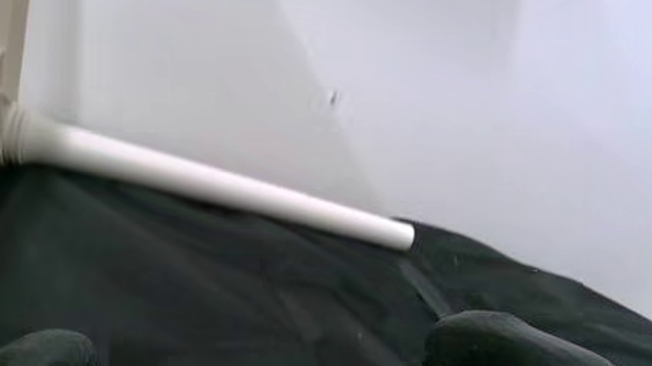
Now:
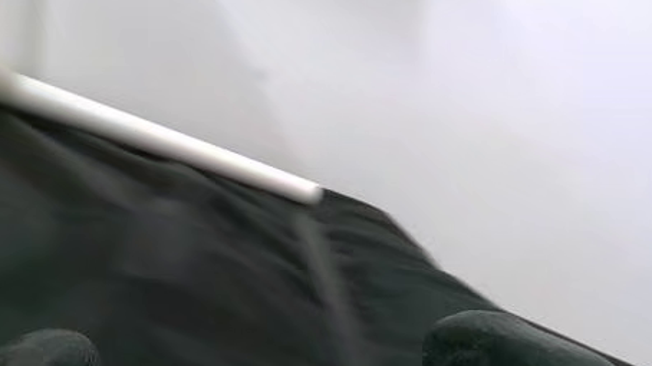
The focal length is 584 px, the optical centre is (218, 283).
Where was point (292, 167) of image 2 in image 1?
[368, 199]
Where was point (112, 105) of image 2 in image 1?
[166, 146]
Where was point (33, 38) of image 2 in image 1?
[70, 76]
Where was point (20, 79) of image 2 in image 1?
[64, 130]
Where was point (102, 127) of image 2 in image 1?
[165, 179]
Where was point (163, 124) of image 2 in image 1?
[224, 163]
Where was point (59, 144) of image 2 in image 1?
[135, 219]
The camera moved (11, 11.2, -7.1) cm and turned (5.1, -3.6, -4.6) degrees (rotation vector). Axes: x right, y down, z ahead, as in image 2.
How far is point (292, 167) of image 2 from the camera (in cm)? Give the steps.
In image 1: (368, 199)
Lens distortion: small
With the camera's turn undone = (368, 199) rotated by (-5.1, 3.6, 4.6) degrees = (411, 264)
Disparity in x = 411 - 292 = 119 px
Pixels from centre = 411 - 218 = 193 px
Depth = (focal length * move right - pixels from centre * move ahead) / disparity = (584 * 11 - 193 * (-7.1)) / 119 = (6424 - (-1370.3)) / 119 = 7794.3 / 119 = 65.5 cm
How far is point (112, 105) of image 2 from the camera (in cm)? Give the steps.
In image 1: (166, 146)
Lens distortion: small
With the camera's turn undone = (166, 146) rotated by (-5.1, 3.6, 4.6) degrees = (212, 198)
Disparity in x = 212 - 112 = 100 px
Pixels from centre = 212 - 218 = -6 px
Depth = (focal length * move right - pixels from centre * move ahead) / disparity = (584 * 11 - (-6) * (-7.1)) / 100 = (6424 - 42.6) / 100 = 6381.4 / 100 = 63.8 cm
